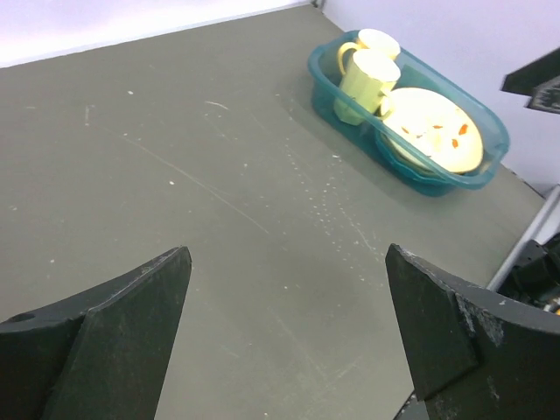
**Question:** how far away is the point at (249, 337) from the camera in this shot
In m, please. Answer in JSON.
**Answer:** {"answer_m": 0.39}

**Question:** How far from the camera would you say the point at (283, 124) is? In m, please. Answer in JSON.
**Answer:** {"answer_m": 0.59}

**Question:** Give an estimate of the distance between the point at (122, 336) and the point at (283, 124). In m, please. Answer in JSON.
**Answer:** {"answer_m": 0.54}

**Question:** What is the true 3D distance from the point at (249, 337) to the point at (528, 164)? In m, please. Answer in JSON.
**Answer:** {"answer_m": 0.70}

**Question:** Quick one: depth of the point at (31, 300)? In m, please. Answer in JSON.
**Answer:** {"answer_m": 0.35}

